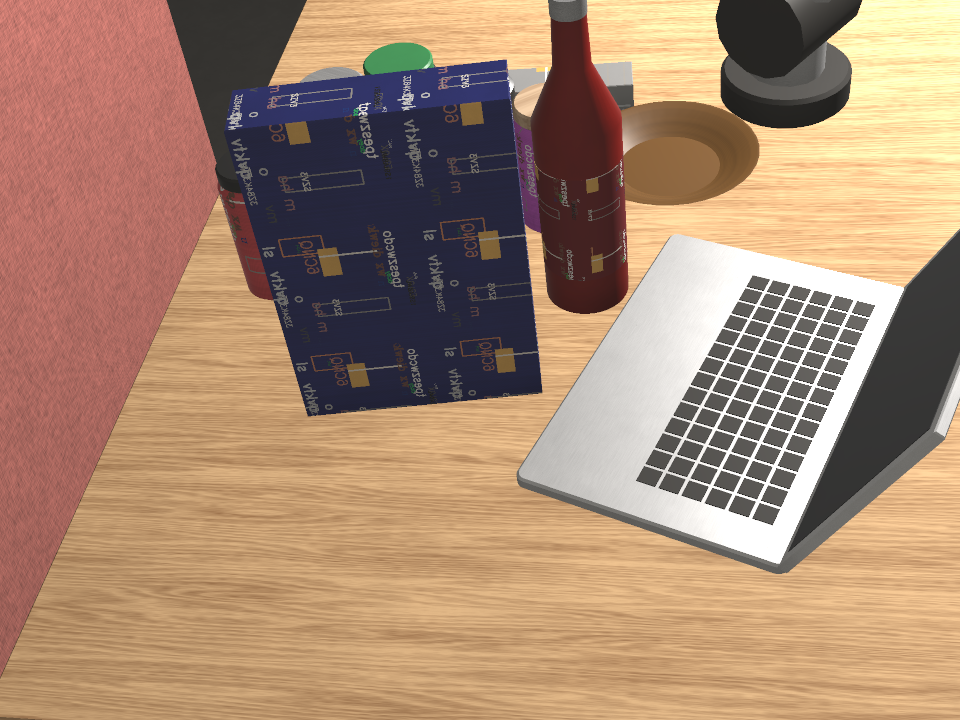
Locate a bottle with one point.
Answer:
[579, 172]

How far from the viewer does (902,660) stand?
2.935 ft

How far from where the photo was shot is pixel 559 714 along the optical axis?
894mm

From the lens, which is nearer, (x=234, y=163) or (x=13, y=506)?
(x=234, y=163)

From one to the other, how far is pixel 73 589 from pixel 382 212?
15.09 inches

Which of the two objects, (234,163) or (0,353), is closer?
(234,163)

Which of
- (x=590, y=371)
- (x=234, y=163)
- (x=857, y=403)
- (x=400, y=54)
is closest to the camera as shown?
(x=234, y=163)

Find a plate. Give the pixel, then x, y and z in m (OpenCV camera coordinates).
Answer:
(684,152), at (0.210, -0.213, 1.334)

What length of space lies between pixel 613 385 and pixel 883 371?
219mm

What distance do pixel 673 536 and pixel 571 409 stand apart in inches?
5.97

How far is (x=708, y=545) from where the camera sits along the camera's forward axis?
971 mm

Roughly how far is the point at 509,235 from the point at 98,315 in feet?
2.459

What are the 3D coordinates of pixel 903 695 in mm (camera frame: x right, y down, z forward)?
(286, 226, 876)

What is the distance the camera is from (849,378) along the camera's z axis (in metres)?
1.073

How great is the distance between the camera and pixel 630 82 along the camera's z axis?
1370 mm

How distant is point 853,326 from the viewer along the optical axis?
43.86 inches

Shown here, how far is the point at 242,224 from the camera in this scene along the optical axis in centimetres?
117.5

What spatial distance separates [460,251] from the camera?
39.51 inches

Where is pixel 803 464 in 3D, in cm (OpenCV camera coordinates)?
(25.2, 8.1, 101.3)
